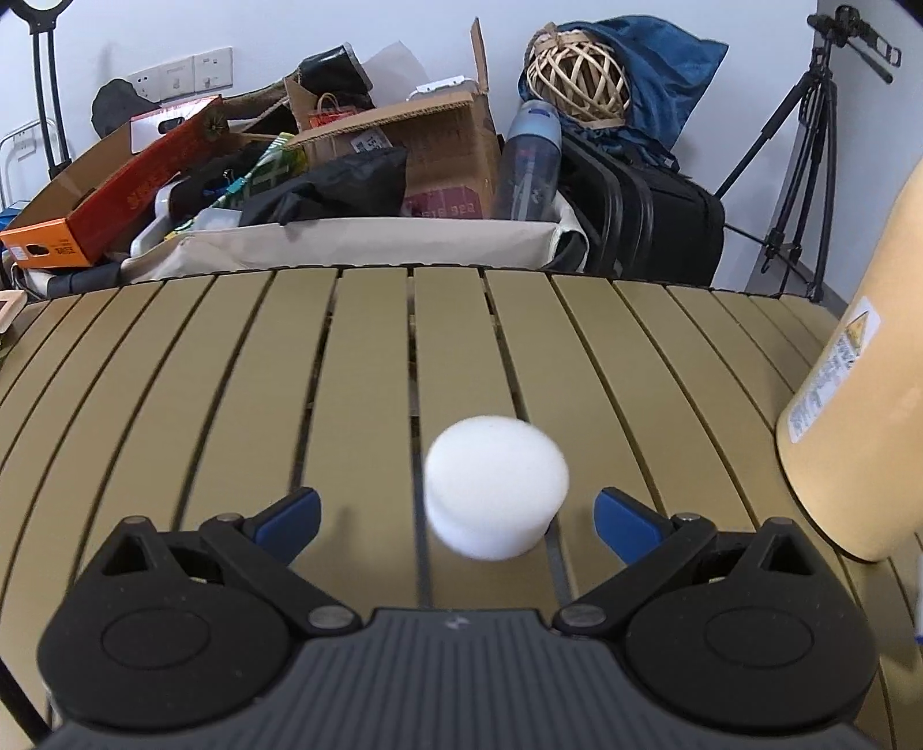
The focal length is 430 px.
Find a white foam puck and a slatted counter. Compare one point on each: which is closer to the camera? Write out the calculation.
White foam puck: at (494, 485), depth ≈ 17.1 cm
Slatted counter: at (243, 368), depth ≈ 25.2 cm
Comparison: 17.1 < 25.2
Closer to the camera: white foam puck
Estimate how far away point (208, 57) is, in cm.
56.5
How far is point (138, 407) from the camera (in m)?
0.223
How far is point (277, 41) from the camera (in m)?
0.582
